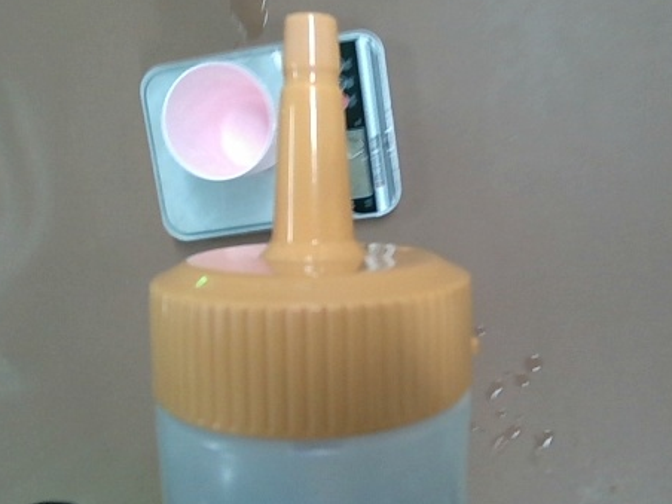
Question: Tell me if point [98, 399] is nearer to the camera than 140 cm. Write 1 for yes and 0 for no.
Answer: 1

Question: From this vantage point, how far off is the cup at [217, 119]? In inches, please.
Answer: 17.9 in

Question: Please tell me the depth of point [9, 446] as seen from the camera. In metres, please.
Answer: 0.589 m

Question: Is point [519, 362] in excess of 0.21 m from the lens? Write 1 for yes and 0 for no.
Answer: 1

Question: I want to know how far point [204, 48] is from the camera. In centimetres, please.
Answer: 50.9 cm

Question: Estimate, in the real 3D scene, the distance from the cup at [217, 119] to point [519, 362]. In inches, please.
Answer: 12.6 in

